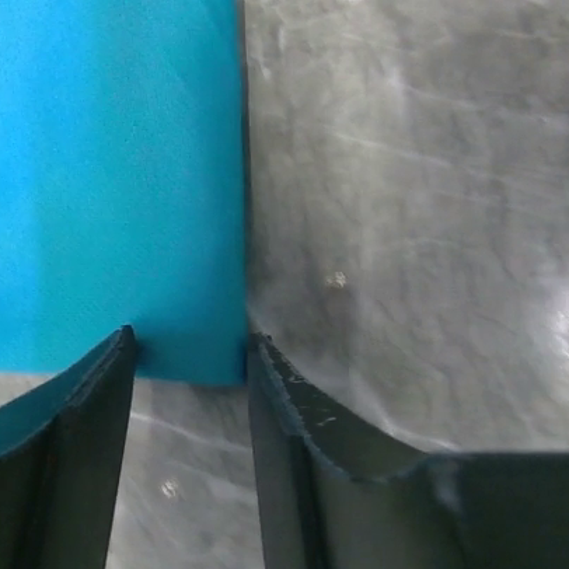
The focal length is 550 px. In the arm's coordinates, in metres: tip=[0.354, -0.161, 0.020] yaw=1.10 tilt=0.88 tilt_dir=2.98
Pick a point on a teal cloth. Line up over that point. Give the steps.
Teal cloth: pixel (4, 131)
Going straight down, the gripper lands at: (198, 342)
Offset right in the image ≈ -0.062 m
Offset up in the image ≈ 0.062 m
Image right, in the arm's axes = (cos(yaw), sin(yaw)) = (cos(1.10), sin(1.10)) = (0.454, 0.891)
Image up, in the arm's axes = (-sin(yaw), cos(yaw)) = (-0.891, 0.454)
Move = offset right × image right + offset up × image up = -0.062 × (0.454, 0.891) + 0.062 × (-0.891, 0.454) = (-0.083, -0.027) m
New position = tip + move = (0.354, -0.161) + (-0.083, -0.027) = (0.271, -0.188) m
Distance to move = √((-0.083)² + (-0.027)²) = 0.087 m
Lined up before the move (within 0.02 m)? 0.087 ≥ 0.02, so no
